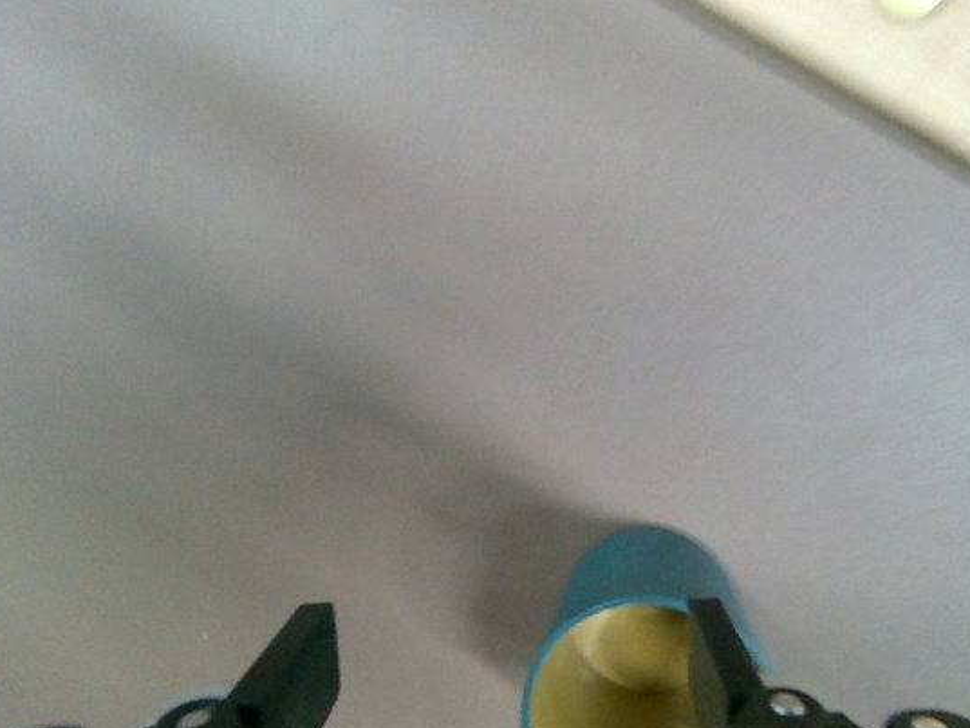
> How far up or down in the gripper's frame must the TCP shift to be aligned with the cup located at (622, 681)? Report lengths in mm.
down 89 millimetres
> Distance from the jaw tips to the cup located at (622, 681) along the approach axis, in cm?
12.0 centimetres
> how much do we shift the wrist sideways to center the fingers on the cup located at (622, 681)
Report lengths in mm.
right 38 millimetres
